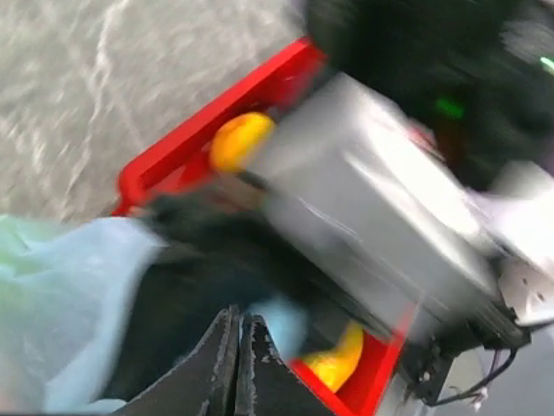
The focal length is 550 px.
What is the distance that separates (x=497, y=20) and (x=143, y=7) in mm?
529

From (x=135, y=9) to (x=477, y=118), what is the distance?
50.3 cm

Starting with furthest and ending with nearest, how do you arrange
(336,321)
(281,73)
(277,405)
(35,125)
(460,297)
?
1. (281,73)
2. (35,125)
3. (336,321)
4. (460,297)
5. (277,405)

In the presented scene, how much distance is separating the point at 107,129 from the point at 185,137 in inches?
3.97

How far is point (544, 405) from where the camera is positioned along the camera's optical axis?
31.56 inches

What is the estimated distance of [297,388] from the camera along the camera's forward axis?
0.09 m

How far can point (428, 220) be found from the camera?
0.12 m

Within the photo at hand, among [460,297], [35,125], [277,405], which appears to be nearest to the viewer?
[277,405]

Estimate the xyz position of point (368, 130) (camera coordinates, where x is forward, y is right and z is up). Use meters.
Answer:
(0.136, 0.022, 0.018)

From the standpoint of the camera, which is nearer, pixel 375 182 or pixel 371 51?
pixel 375 182

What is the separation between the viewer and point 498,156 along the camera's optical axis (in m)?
0.22

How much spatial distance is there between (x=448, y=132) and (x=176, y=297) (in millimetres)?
134

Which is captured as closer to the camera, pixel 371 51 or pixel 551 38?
pixel 371 51

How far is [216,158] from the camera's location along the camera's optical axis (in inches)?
21.53

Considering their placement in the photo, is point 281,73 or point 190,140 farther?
point 281,73

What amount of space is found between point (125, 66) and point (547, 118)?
45.5cm

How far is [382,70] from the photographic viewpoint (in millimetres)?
194

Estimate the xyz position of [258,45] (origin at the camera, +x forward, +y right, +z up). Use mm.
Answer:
(747, -25, 213)

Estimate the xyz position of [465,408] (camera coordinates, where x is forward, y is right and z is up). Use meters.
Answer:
(0.675, 0.239, -0.253)

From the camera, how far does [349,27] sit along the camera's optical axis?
7.40 inches

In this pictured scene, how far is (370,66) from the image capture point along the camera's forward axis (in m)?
0.19

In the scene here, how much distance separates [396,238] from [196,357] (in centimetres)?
5.2

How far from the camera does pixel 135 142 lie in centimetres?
53.8
